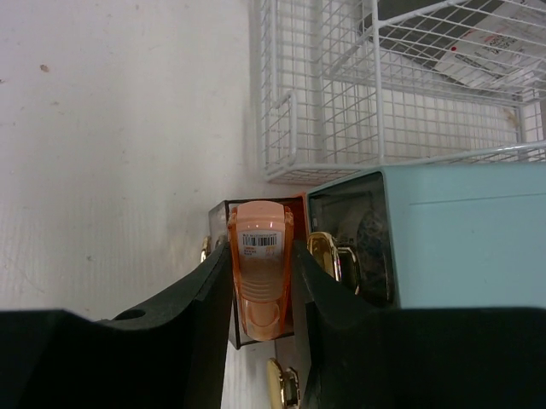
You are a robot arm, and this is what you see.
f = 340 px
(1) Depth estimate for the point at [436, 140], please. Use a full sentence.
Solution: The camera is separated from the point at [436, 140] by 327 millimeters.
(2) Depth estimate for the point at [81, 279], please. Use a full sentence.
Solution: The camera is separated from the point at [81, 279] by 216 millimeters.
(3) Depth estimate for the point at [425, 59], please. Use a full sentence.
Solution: The camera is separated from the point at [425, 59] by 324 millimeters.
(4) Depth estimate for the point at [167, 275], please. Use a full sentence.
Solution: The camera is separated from the point at [167, 275] by 233 millimeters.
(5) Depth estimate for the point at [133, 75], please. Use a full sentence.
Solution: The camera is separated from the point at [133, 75] by 239 millimeters.
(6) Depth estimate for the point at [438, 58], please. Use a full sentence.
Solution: The camera is separated from the point at [438, 58] by 321 millimeters.
